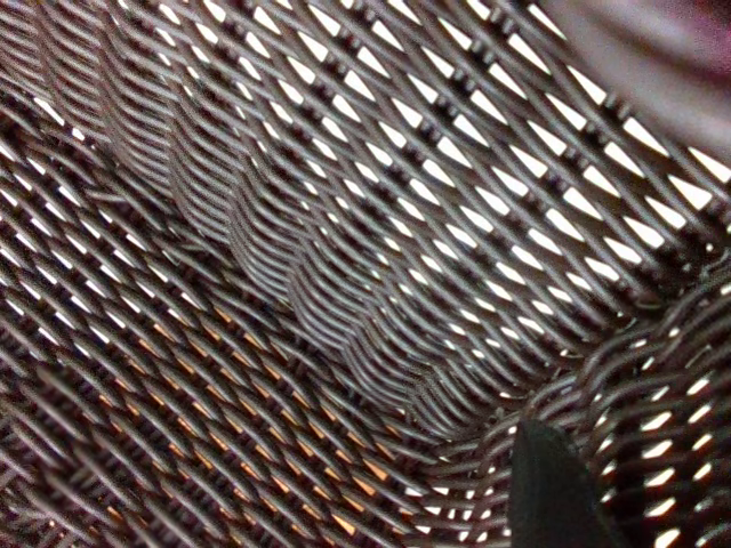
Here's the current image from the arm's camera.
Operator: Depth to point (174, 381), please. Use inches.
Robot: 9in
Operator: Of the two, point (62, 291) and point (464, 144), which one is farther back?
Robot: Point (62, 291)
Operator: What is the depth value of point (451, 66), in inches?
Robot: 7in
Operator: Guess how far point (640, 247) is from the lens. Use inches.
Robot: 6in
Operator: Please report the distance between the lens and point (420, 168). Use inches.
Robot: 7in
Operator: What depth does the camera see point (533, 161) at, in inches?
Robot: 7in
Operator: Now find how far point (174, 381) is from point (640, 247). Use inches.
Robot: 6in
